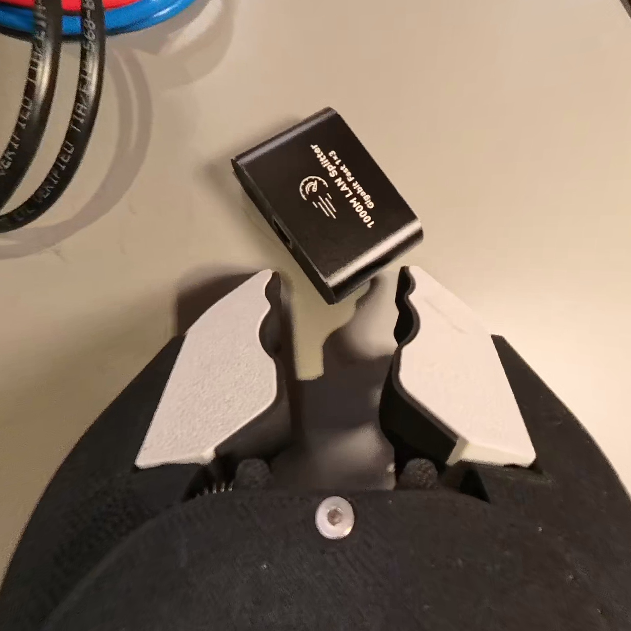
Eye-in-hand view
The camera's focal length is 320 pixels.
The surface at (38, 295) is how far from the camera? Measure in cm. Depth: 14.1cm.
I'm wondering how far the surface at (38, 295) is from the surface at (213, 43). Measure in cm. ~14.4cm
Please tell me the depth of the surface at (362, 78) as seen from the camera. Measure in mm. Somewhere near 164mm.
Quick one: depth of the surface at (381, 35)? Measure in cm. That's 16.8cm.
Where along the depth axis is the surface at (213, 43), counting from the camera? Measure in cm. I'd estimate 15.9cm.
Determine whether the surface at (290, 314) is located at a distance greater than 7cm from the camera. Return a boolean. True
